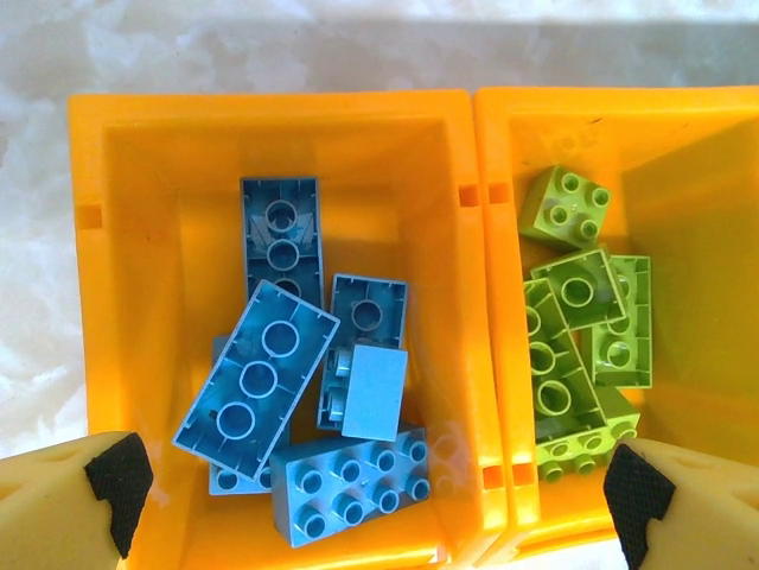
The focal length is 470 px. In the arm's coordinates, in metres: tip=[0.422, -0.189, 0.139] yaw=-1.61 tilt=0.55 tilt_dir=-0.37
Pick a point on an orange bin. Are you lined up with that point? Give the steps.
Orange bin: pixel (159, 163)
Where the gripper would land: (334, 399)
Offset right in the image ≈ -0.063 m
Offset up in the image ≈ 0.082 m
Image right, in the arm's axes = (cos(yaw), sin(yaw)) = (cos(-1.61), sin(-1.61)) = (-0.039, -0.999)
Image up, in the arm's axes = (-sin(yaw), cos(yaw)) = (0.999, -0.039)
Move = offset right × image right + offset up × image up = -0.063 × (-0.039, -0.999) + 0.082 × (0.999, -0.039) = (0.084, 0.060) m
New position = tip + move = (0.422, -0.189) + (0.084, 0.060) = (0.506, -0.129) m
Distance to move = √(0.084² + 0.060²) = 0.103 m
Lined up (within 0.02 m)? 0.103 ≥ 0.02, so no
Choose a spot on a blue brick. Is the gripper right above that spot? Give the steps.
Blue brick: pixel (338, 483)
Where the gripper would land: (334, 399)
Offset right in the image ≈ 0.003 m
Offset up in the image ≈ -0.034 m
Image right, in the arm's axes = (cos(yaw), sin(yaw)) = (cos(-1.61), sin(-1.61)) = (-0.039, -0.999)
Image up, in the arm's axes = (-sin(yaw), cos(yaw)) = (0.999, -0.039)
Move = offset right × image right + offset up × image up = 0.003 × (-0.039, -0.999) + (-0.034) × (0.999, -0.039) = (-0.034, -0.002) m
New position = tip + move = (0.422, -0.189) + (-0.034, -0.002) = (0.388, -0.191) m
Distance to move = √((-0.034)² + (-0.002)²) = 0.034 m
Lined up (within 0.02 m)? 0.034 ≥ 0.02, so no
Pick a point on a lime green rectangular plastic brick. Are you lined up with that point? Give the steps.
Lime green rectangular plastic brick: pixel (562, 214)
Where the gripper would land: (334, 399)
Offset right in the image ≈ 0.105 m
Offset up in the image ≈ 0.076 m
Image right, in the arm's axes = (cos(yaw), sin(yaw)) = (cos(-1.61), sin(-1.61)) = (-0.039, -0.999)
Image up, in the arm's axes = (-sin(yaw), cos(yaw)) = (0.999, -0.039)
Move = offset right × image right + offset up × image up = 0.105 × (-0.039, -0.999) + 0.076 × (0.999, -0.039) = (0.072, -0.108) m
New position = tip + move = (0.422, -0.189) + (0.072, -0.108) = (0.494, -0.297) m
Distance to move = √(0.072² + (-0.108)²) = 0.130 m
Lined up (within 0.02 m)? 0.130 ≥ 0.02, so no
